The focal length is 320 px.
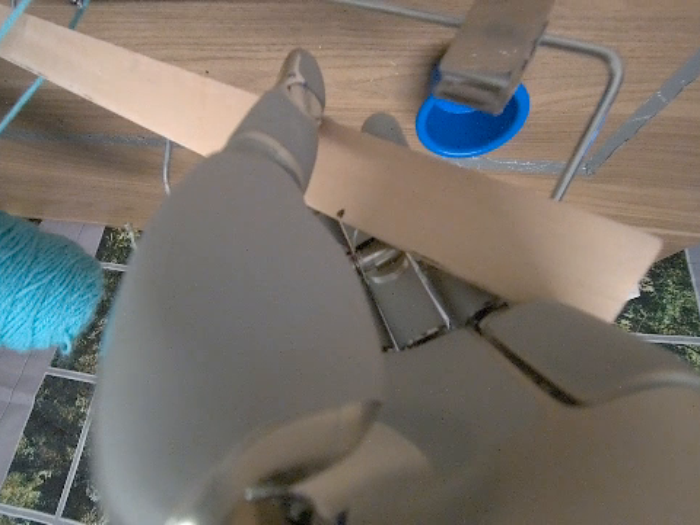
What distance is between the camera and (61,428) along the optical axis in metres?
0.506

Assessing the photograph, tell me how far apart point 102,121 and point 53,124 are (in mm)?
78

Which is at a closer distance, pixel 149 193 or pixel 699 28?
pixel 699 28

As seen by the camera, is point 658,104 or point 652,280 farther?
point 652,280

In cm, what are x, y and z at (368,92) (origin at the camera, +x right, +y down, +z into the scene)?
(1.5, -14.6, 31.2)

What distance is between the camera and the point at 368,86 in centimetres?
30.7

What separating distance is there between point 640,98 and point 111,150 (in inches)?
22.97

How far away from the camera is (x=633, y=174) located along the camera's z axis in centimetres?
38.1

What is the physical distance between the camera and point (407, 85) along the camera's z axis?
303 mm

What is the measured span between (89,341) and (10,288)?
40.0 centimetres

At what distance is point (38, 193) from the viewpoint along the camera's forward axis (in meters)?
0.546

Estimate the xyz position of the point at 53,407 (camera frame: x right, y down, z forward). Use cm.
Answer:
(-52.5, 23.6, 51.7)

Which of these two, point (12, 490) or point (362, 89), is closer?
point (362, 89)

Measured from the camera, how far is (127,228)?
63.9 cm

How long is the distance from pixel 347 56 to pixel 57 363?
0.686m

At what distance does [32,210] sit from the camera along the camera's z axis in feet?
2.004

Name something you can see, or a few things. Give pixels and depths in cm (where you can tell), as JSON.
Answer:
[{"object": "blue cup", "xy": [474, 124], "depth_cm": 30.4}, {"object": "dowel", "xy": [471, 197]}]

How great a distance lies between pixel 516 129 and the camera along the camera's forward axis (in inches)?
10.90
